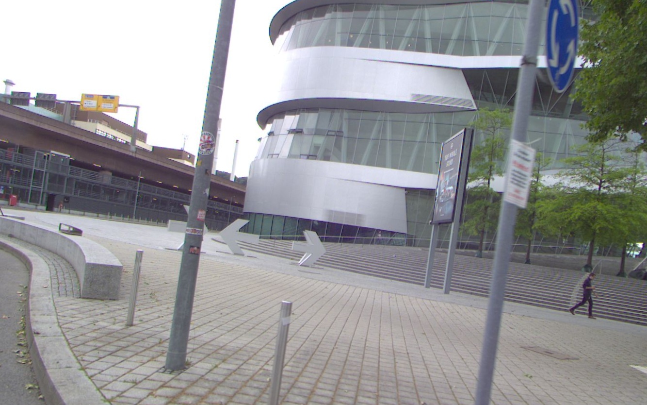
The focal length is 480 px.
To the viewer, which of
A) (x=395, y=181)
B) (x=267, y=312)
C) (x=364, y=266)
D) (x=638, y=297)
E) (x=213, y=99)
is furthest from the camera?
(x=395, y=181)

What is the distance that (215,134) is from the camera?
4541 mm

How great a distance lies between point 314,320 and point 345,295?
4.36 m

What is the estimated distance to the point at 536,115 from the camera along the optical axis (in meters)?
2.29

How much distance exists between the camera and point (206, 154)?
4543 mm

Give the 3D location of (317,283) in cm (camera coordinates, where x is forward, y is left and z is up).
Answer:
(1427, 16, -235)

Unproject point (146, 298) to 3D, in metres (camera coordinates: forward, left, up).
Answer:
(8.16, 2.97, -1.57)

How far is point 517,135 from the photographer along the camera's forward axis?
2.40 metres

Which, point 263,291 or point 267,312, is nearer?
point 267,312

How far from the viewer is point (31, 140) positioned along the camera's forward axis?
69.5 meters

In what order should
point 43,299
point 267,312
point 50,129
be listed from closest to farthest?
1. point 43,299
2. point 267,312
3. point 50,129

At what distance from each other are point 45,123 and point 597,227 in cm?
6648

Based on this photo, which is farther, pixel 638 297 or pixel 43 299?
pixel 638 297

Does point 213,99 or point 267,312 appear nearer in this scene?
point 213,99

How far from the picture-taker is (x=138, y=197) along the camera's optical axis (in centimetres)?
8169

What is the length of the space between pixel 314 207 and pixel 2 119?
40556 mm

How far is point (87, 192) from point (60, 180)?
364cm

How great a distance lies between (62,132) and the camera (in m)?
69.0

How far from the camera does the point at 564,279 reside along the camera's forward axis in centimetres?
2737

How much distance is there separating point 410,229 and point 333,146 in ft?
48.5

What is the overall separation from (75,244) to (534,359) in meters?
9.16

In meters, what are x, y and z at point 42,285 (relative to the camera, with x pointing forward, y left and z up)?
(8.00, 4.56, -1.32)

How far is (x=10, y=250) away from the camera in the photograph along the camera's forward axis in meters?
12.7
